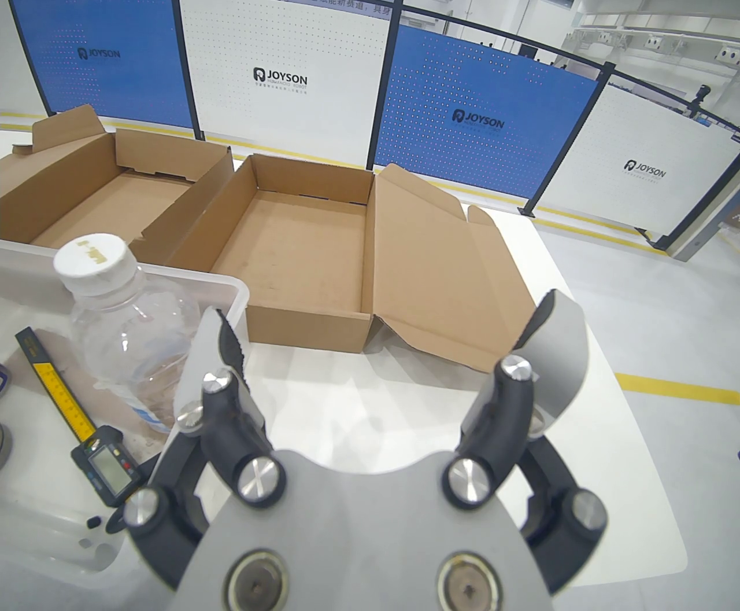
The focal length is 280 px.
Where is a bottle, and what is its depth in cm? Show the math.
Location: (134, 323)
Edges: (88, 372), (163, 278)
Size in pixels = √((163 − 88)² + (372 − 278)²) = 120 px
Real size ≈ 6.3 cm
Distance from the camera = focal length × real size ÷ size in pixels = 280 × 6.3 ÷ 120 = 14.7 cm
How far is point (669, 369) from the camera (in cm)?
140.5
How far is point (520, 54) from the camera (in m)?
1.77
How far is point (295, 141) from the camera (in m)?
2.29
